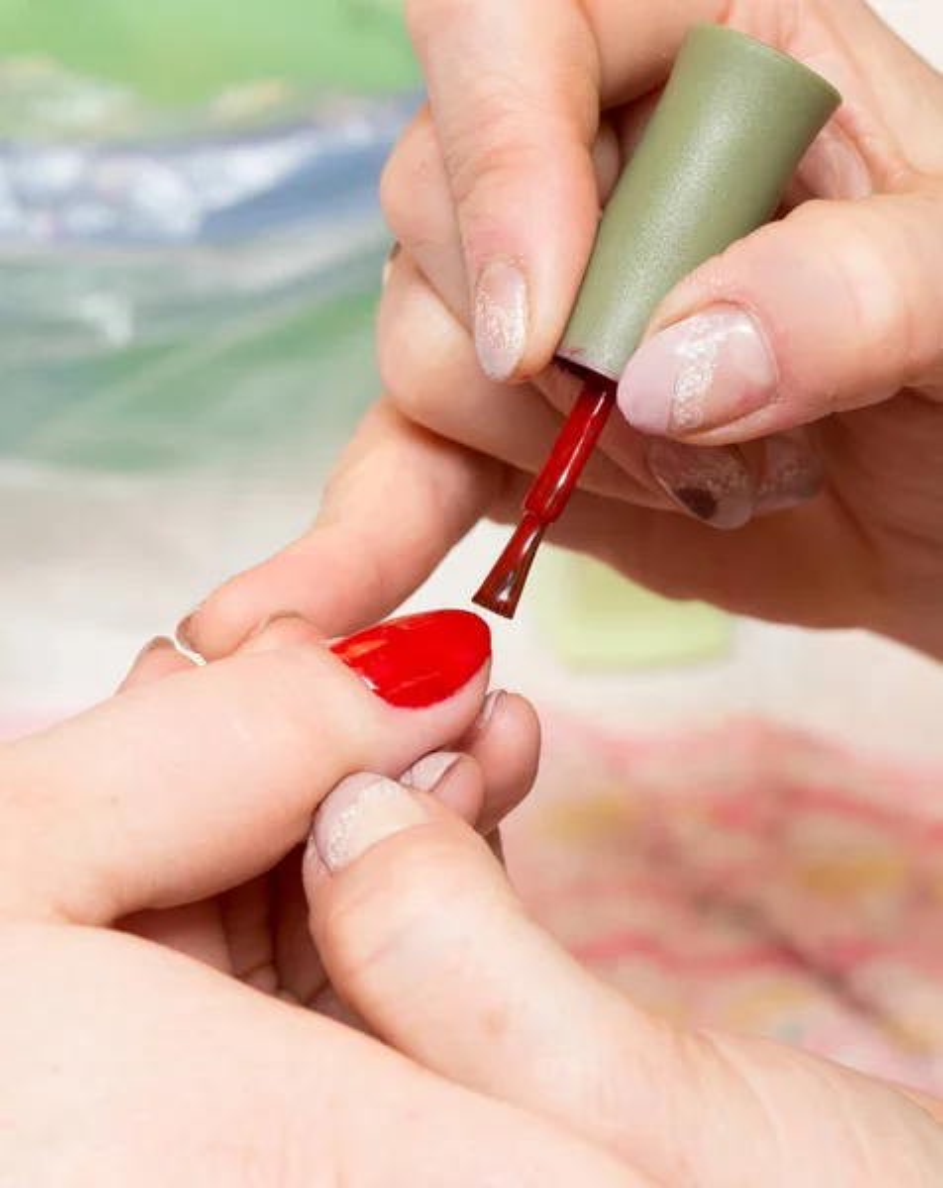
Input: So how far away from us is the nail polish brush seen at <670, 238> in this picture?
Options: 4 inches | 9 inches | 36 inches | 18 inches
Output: 9 inches
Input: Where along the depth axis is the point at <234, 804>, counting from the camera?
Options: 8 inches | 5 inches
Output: 8 inches
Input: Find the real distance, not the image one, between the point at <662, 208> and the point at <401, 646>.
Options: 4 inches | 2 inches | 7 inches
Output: 2 inches
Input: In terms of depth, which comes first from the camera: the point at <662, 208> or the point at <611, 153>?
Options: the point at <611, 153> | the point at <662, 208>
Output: the point at <662, 208>
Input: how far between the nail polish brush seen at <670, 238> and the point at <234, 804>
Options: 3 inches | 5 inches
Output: 3 inches
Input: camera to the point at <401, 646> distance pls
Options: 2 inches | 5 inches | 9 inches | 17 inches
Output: 9 inches
